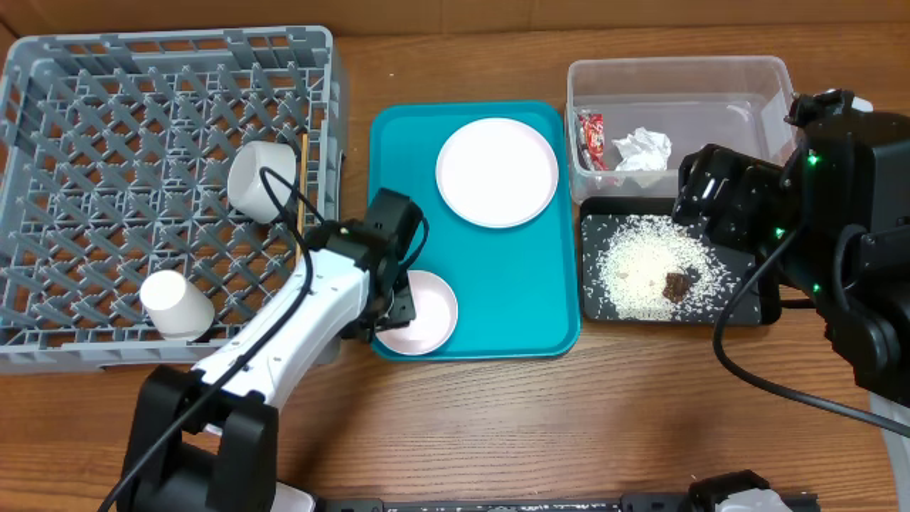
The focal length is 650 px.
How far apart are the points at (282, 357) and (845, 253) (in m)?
0.38
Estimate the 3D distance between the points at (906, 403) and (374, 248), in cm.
41.7
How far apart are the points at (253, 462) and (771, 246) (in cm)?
38.5
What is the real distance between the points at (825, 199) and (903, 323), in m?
0.09
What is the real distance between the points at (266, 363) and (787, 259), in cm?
37.1
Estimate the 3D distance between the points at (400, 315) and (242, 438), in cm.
36.3
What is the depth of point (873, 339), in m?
0.34
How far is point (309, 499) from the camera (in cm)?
66.9
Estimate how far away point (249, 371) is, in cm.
46.2
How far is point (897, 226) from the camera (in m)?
0.37
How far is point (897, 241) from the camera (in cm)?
37.3
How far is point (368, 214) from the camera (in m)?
0.68
